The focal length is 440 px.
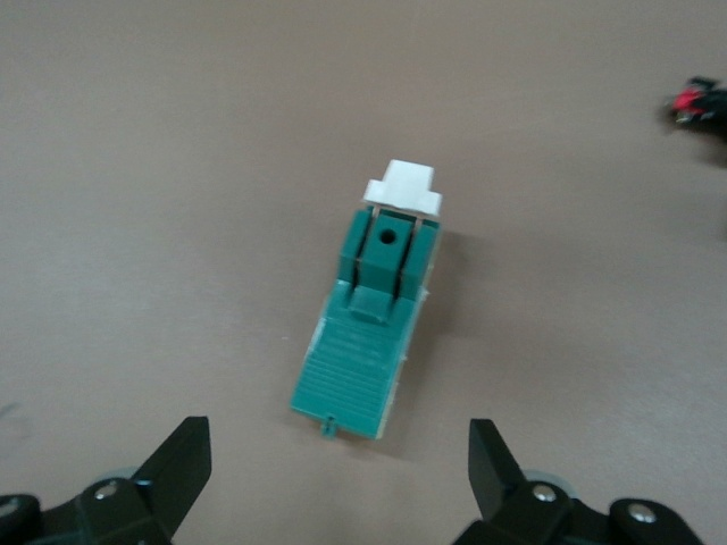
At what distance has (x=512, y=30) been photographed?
1.103 feet

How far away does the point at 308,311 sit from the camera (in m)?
0.252

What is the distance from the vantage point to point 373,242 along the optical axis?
21.2 cm

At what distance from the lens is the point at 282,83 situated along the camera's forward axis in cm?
32.5

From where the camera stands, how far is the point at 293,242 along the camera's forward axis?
27.1cm

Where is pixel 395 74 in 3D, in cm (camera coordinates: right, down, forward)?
(2.1, -15.0, 32.3)

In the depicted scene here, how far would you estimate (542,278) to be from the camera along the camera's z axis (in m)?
0.253

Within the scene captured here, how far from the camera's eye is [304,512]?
210 millimetres

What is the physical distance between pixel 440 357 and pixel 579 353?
75mm

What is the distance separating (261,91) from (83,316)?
195mm

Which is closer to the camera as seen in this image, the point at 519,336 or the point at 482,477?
the point at 482,477

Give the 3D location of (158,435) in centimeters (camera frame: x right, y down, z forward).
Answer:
(-10.9, 8.2, 22.8)

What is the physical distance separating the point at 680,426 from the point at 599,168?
15.8cm

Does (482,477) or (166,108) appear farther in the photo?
(166,108)

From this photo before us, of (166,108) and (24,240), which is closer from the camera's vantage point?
(24,240)

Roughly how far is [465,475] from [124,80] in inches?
14.24

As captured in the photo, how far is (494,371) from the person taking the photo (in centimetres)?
23.3

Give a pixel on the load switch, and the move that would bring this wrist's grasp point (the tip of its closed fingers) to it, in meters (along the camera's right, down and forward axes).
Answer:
(369, 329), offset (0.012, -0.037, 0.048)
